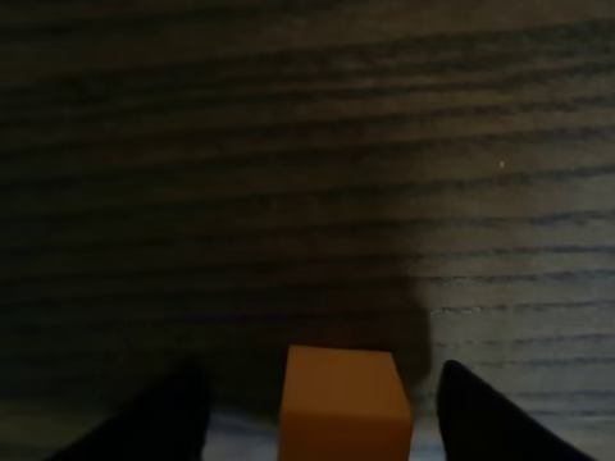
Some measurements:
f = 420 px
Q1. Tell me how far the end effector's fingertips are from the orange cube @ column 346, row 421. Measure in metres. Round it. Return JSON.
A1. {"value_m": 0.02}

